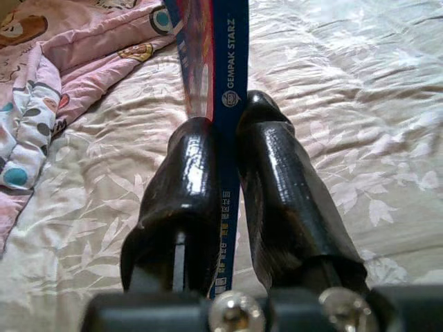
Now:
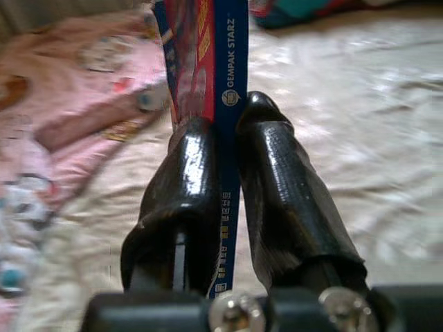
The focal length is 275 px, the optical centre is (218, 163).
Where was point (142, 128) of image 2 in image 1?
[159, 50]
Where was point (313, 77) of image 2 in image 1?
out of view
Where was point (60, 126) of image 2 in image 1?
[71, 43]
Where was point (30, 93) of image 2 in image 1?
[44, 30]
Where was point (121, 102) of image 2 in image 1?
[136, 20]
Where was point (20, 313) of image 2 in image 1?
[23, 210]
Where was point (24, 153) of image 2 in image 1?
[34, 65]
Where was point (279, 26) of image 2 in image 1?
out of view
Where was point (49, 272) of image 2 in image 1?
[57, 175]
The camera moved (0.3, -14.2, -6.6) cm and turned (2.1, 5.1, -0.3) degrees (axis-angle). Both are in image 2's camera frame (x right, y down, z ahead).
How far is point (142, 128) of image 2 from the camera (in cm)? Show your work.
Match in image 1: (159, 50)
Lens distortion: small
Without the rotation = (159, 50) rotated by (-2.1, -5.1, 0.3) degrees = (134, 59)
Parallax in y = 59 - 128 = -69 px
Pixels from centre = 59 - 163 = -104 px
Depth = (focal length · move down - pixels from centre · move ahead) / parallax = (275 · (-14.2) - (-104) · (-6.6)) / (-69) = (-3905 - 686.4) / (-69) = -4591.4 / (-69) = 66.5 cm
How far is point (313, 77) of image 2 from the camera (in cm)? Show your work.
Match in image 1: out of view, so can't triangulate
Depth ≈ 75.4 cm
